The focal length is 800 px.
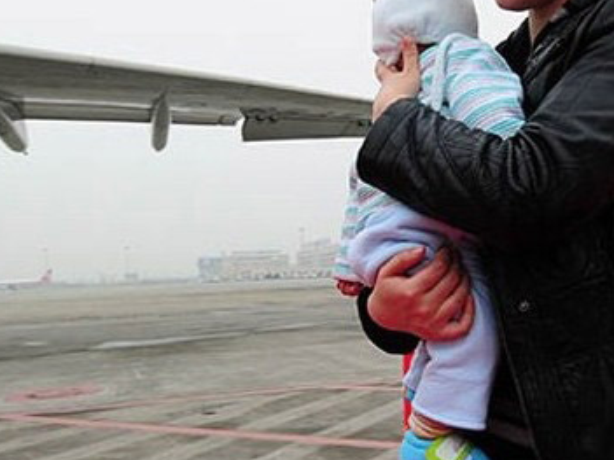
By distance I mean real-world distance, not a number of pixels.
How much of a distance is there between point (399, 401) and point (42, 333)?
38.1 feet

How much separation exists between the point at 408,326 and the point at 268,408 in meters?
5.91

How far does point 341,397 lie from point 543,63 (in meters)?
6.29

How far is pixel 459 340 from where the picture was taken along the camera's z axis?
3.46ft

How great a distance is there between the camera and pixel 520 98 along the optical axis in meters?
1.04

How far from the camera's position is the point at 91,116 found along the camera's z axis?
1535 centimetres

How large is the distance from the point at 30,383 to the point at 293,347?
3.68 meters

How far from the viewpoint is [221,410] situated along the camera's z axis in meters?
6.81

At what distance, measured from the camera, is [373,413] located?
20.7 ft

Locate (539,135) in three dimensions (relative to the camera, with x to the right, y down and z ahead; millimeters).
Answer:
(267, -109, 888)

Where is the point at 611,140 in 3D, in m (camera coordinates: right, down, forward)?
(0.35, -0.10, 0.87)

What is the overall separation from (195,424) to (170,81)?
6.52m

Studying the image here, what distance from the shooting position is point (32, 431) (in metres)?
6.35

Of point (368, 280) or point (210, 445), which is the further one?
point (210, 445)

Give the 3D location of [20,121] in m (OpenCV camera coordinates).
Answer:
(-4.28, -1.65, 12.86)

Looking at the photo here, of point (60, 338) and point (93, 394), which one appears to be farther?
point (60, 338)

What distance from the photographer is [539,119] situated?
91 centimetres

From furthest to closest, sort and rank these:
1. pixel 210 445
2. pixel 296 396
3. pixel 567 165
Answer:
1. pixel 296 396
2. pixel 210 445
3. pixel 567 165

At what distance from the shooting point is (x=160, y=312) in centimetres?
2407

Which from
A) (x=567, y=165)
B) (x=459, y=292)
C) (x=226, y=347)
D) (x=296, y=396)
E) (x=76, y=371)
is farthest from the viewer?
(x=226, y=347)

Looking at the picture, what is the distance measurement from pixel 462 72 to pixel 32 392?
802 cm

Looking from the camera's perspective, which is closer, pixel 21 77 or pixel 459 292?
pixel 459 292

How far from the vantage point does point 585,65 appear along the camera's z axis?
36.9 inches
